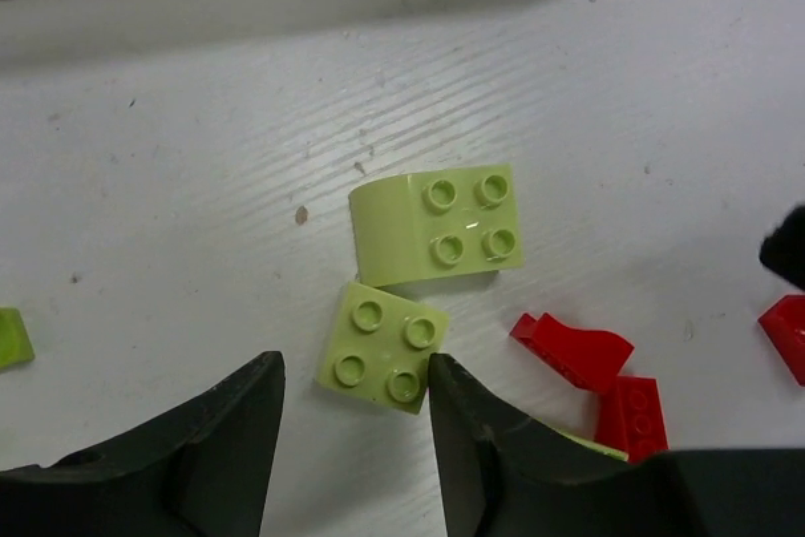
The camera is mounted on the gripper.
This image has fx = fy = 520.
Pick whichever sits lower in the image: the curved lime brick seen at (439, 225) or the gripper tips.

the gripper tips

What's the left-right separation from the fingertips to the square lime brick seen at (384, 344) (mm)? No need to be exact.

6mm right

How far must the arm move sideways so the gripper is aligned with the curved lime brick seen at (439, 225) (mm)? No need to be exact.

22mm right

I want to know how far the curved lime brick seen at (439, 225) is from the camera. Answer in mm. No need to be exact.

about 152mm

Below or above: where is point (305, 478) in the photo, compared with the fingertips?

below

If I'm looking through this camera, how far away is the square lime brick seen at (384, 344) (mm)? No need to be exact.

about 151mm

